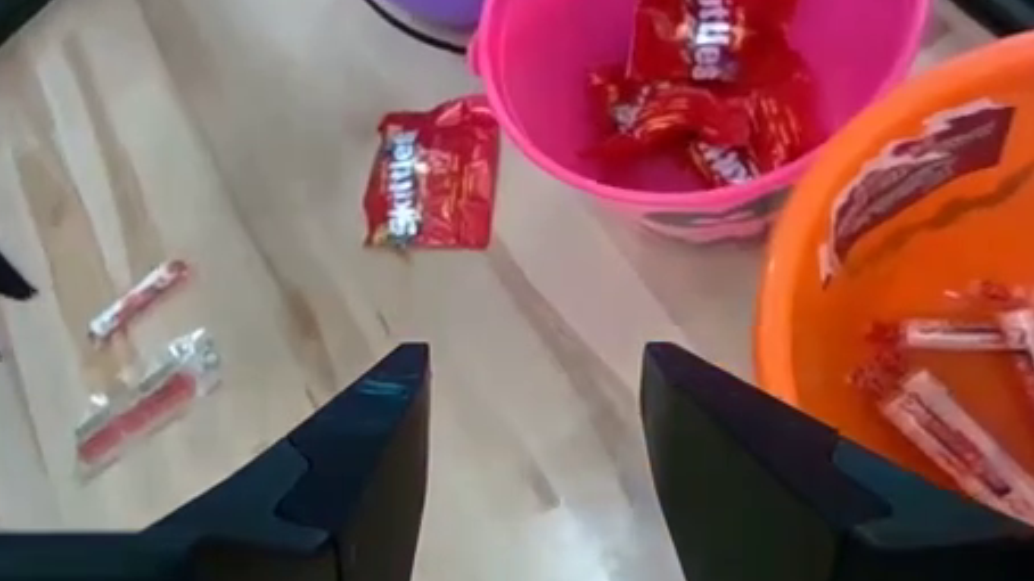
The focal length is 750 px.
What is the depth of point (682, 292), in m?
0.337
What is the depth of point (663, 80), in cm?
34.4
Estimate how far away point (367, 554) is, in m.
0.067
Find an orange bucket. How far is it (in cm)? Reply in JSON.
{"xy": [1021, 174], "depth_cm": 23.4}
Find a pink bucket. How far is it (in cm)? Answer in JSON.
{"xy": [561, 1], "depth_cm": 30.9}
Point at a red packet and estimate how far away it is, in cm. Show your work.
Location: (433, 172)
Edge pixels: (431, 112), (431, 247)
Size in the image = 247 - 112 = 135 px
True size: about 7.5 cm
Distance = focal length * true size / size in the image = 750 * 7.5 / 135 = 41.7 cm
